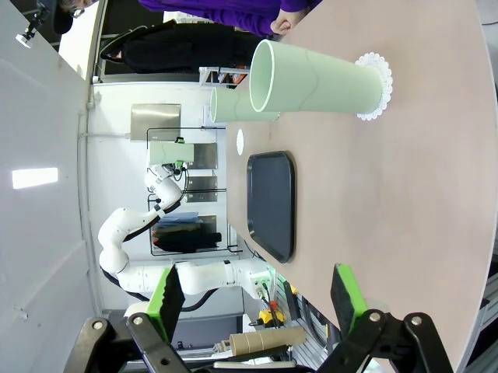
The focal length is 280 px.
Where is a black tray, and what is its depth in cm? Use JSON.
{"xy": [270, 170], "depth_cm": 73.0}
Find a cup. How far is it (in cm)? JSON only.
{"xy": [292, 78], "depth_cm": 27.8}
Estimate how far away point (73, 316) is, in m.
2.958
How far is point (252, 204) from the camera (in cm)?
89.0
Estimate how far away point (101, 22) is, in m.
3.635
